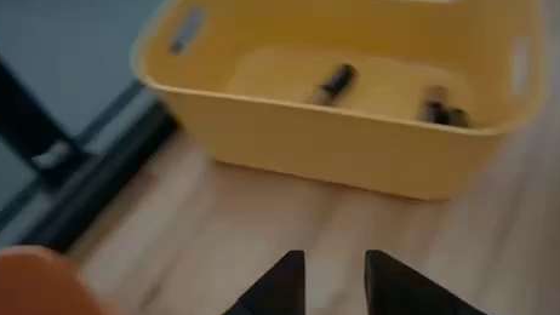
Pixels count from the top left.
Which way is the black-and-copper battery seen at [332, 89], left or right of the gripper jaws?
Right
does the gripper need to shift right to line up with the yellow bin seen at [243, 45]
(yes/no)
No
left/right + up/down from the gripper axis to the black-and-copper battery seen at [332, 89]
Right 1.5 centimetres / up 3.4 centimetres
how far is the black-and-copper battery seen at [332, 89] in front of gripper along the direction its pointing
Approximately 19.0 centimetres
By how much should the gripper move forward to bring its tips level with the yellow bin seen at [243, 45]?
Approximately 22.7 centimetres
